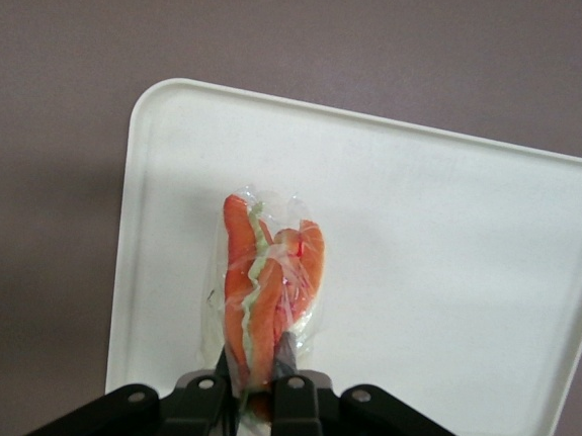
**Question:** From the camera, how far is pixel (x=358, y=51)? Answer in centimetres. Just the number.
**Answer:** 27.7

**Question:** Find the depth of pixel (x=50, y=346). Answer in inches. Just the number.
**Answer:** 11.5

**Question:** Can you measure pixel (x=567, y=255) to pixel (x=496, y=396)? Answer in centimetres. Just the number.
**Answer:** 13.5

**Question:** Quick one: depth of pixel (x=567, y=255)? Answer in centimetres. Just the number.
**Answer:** 32.0

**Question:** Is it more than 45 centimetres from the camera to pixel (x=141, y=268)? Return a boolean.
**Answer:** false

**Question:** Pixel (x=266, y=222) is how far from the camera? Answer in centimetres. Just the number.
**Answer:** 20.4

